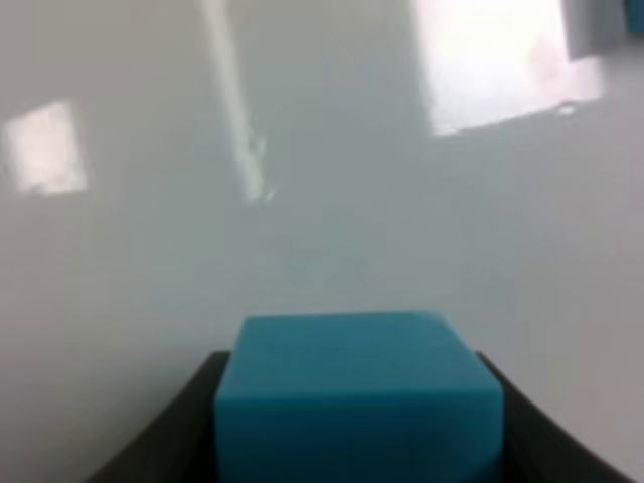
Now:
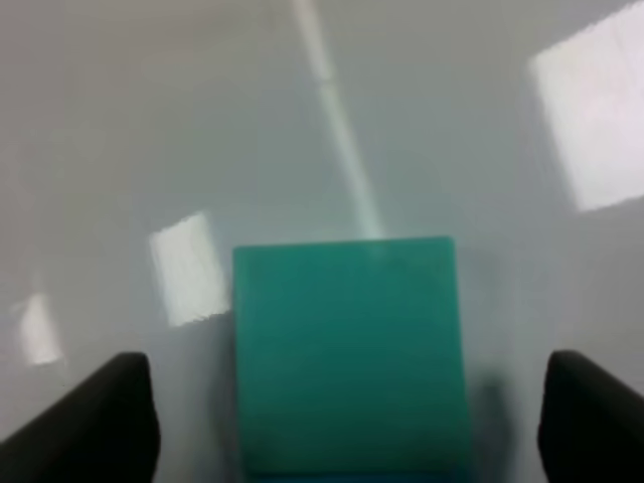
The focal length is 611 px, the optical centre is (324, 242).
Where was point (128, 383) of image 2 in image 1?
on the gripper
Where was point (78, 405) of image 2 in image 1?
on the gripper
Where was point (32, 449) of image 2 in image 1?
on the gripper
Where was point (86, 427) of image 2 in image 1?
on the gripper
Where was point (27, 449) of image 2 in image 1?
on the gripper
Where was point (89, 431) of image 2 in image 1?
on the gripper
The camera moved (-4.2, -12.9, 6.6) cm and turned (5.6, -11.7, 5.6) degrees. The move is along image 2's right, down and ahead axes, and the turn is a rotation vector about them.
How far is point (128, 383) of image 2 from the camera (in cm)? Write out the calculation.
In image 1: it moves with the camera, so can't triangulate
Depth ≈ 10.7 cm
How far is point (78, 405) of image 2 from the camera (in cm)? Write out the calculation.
In image 1: it moves with the camera, so can't triangulate
Depth ≈ 9.6 cm
